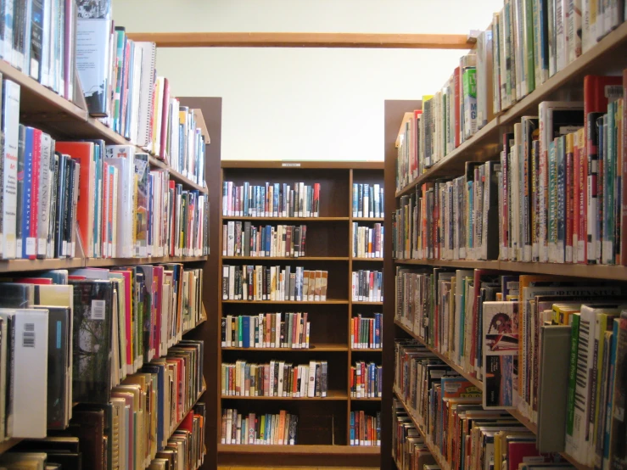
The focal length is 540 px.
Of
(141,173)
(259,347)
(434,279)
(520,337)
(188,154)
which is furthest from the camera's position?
(259,347)

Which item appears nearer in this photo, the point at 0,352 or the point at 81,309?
the point at 0,352

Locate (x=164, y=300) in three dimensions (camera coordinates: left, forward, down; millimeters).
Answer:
(618, 2254, 272)

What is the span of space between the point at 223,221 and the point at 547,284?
3.40 metres

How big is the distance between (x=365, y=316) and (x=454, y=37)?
2.52 metres

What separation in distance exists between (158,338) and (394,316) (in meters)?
1.69

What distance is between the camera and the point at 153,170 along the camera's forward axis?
235 centimetres

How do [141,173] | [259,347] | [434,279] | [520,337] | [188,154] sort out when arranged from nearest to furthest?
[520,337], [141,173], [434,279], [188,154], [259,347]

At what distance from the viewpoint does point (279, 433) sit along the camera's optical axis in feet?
14.1

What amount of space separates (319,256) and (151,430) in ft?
8.65

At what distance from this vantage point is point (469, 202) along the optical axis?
1.83m

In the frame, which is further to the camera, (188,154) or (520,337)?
(188,154)

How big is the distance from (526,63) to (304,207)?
3.09 metres

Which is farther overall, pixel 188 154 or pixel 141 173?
pixel 188 154

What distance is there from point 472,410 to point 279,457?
259 cm

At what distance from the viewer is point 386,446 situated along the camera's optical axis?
3506mm

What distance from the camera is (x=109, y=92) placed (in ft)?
5.39

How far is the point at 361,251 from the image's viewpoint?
4.34 m

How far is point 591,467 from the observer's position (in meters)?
0.98

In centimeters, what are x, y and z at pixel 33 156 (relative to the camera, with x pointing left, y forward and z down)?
(62, 120, -17)

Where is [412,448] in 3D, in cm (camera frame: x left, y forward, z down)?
(-50, 274, 107)

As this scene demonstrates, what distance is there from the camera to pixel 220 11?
5184 mm

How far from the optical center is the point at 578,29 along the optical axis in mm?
1066
